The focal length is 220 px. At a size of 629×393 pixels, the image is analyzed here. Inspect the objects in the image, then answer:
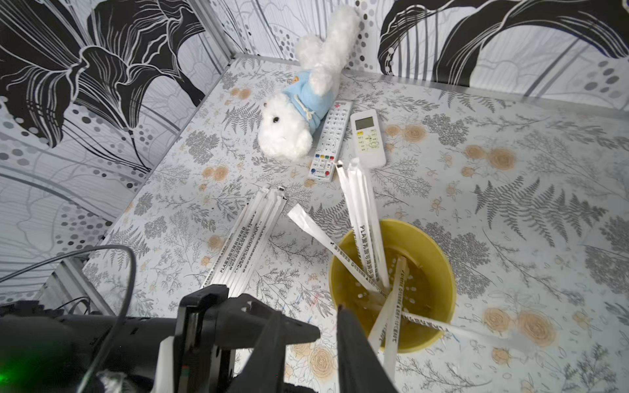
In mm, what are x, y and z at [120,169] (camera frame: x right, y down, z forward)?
(-537, -70, 617)

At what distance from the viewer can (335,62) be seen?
1.430 feet

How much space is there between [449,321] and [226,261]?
37.1cm

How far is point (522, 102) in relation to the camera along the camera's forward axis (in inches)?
15.69

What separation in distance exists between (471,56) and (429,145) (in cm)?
17.4

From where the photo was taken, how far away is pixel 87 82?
0.505m

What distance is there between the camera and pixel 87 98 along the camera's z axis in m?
0.515

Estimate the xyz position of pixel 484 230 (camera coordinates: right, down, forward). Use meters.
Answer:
(0.267, 0.049, 0.339)

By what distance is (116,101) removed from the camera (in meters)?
0.558

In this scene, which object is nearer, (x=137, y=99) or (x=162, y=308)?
(x=162, y=308)

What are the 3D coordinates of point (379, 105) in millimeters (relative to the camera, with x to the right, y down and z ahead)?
(148, -186, 480)

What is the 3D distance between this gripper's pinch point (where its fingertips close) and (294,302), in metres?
0.309

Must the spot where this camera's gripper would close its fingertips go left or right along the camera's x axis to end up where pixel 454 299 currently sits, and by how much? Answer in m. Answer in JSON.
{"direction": "right", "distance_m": 0.123}

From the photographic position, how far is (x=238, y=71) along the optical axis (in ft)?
2.215

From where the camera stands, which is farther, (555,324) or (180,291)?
(180,291)

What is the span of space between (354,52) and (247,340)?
1.905 ft

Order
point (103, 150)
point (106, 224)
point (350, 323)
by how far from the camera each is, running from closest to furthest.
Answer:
1. point (350, 323)
2. point (103, 150)
3. point (106, 224)

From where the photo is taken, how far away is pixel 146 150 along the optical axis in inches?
25.83

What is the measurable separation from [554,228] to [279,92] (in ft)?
1.601

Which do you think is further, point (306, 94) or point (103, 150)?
point (103, 150)

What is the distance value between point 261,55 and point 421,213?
25.41 inches

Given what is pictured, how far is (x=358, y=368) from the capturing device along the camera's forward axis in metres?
0.064

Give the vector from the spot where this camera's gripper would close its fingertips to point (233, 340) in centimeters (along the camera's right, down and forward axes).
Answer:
(-5.3, 4.0, 5.3)

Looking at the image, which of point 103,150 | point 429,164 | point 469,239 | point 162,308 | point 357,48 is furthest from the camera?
point 103,150

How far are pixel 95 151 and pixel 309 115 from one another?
563 millimetres

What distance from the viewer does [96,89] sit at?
0.520 meters

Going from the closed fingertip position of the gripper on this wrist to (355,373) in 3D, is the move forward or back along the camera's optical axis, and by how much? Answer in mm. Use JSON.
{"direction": "back", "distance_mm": 32}
